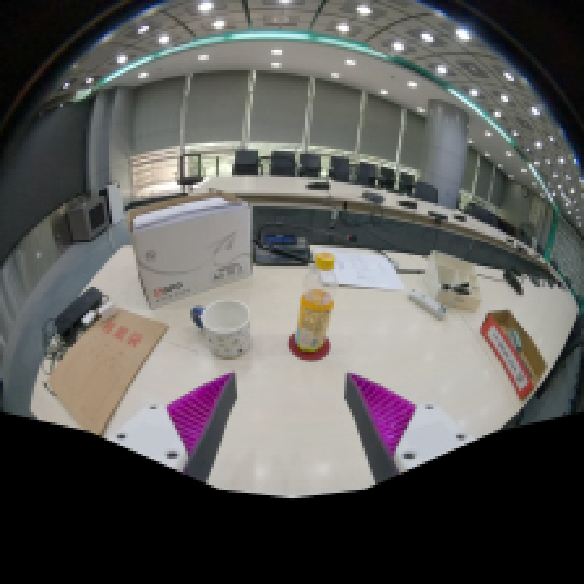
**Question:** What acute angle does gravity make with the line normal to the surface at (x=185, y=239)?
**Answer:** About 90 degrees.

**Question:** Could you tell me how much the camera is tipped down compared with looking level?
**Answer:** About 37 degrees.

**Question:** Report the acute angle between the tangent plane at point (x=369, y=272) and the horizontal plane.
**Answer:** About 3 degrees.

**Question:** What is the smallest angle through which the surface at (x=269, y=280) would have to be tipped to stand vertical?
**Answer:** About 90 degrees.

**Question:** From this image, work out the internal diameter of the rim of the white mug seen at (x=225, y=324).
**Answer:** About 8.8 cm.

